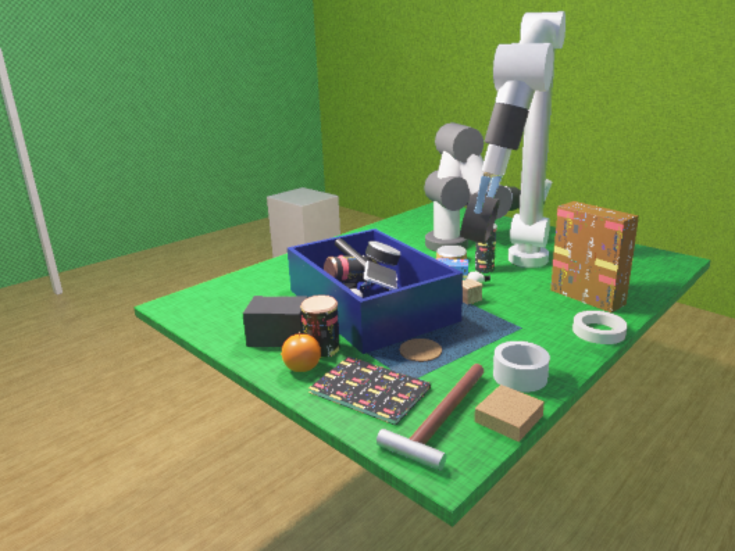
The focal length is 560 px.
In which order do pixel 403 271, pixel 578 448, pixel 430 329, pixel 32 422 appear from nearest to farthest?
pixel 430 329, pixel 403 271, pixel 578 448, pixel 32 422

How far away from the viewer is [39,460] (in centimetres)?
223.0

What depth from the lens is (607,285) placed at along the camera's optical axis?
1286mm

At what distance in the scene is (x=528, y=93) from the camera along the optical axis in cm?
100.4

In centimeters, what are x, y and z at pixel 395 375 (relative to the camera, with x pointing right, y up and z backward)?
(5.3, -19.0, -108.0)

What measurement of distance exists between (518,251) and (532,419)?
73.2 cm

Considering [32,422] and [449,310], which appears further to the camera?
[32,422]

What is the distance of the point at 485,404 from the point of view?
3.136 feet

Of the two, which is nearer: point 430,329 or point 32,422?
point 430,329

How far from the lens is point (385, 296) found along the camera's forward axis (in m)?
1.153

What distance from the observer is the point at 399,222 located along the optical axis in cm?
197.8

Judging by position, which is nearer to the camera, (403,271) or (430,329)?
(430,329)

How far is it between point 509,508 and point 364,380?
1130 mm

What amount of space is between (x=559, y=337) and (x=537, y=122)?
0.565 m

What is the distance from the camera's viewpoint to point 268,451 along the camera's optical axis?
7.276 feet

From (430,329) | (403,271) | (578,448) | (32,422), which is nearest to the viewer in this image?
(430,329)

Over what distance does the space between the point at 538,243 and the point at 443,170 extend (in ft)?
1.127

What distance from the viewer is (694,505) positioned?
6.181 feet

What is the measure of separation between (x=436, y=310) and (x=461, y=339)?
8.3 centimetres

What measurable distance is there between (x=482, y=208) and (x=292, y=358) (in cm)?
46.0

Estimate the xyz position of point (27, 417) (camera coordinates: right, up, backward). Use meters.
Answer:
(-1.463, -0.609, -2.486)

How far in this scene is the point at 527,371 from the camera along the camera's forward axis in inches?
39.96

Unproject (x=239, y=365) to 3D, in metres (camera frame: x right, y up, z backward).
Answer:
(-0.257, -0.182, -1.154)
